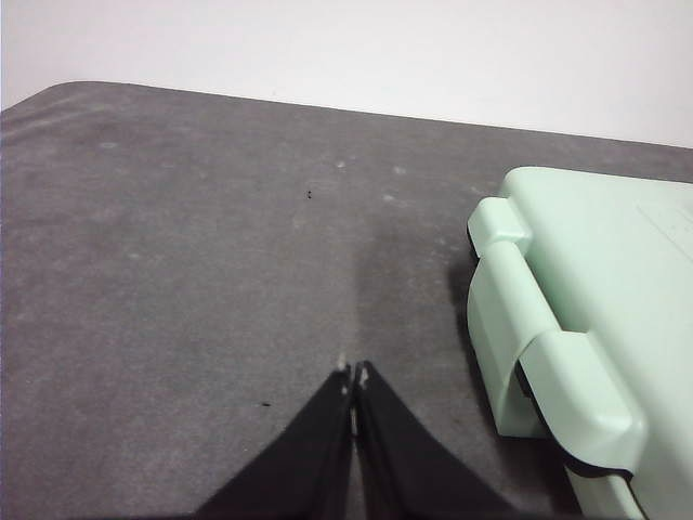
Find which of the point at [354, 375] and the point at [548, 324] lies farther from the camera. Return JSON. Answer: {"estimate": "point at [354, 375]"}
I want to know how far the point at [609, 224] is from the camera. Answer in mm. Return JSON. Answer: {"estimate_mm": 272}
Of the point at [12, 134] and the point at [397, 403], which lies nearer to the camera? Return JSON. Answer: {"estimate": "point at [397, 403]"}
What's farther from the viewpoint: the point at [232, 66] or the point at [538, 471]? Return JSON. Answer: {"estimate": "point at [232, 66]"}
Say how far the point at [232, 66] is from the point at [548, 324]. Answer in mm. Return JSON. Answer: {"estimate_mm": 574}
